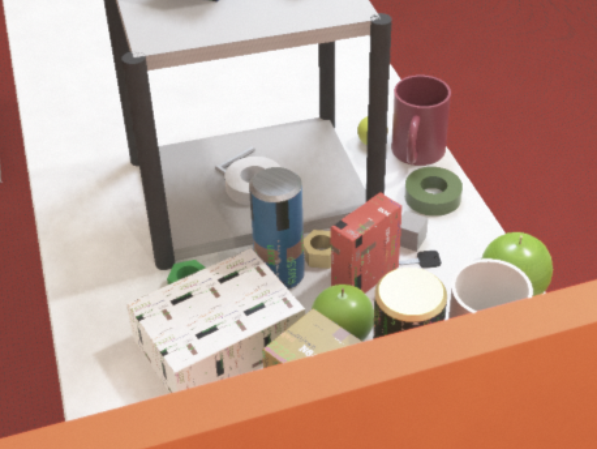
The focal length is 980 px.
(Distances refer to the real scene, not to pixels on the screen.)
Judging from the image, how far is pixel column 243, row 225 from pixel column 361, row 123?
218 mm
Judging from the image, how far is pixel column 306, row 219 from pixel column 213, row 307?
190 mm
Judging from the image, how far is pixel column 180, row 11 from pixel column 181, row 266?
271 mm
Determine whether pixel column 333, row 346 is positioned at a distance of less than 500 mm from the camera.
no
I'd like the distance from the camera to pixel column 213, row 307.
975 mm
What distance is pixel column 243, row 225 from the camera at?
1115 mm
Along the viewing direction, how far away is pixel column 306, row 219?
1118 mm
